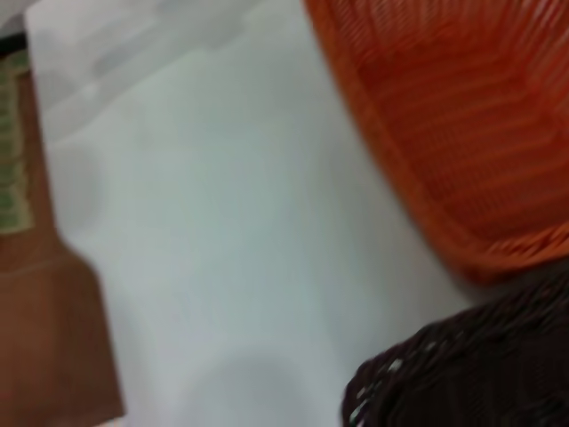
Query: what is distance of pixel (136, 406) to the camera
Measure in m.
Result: Approx. 0.360 meters
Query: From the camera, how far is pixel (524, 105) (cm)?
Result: Approx. 44.0 centimeters
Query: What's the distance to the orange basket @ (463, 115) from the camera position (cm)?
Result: Approx. 44.1 centimeters
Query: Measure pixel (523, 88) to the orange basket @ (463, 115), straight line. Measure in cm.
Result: Approx. 5.8 centimeters
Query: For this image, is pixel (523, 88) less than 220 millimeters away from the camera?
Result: No
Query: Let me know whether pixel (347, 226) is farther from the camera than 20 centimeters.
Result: Yes
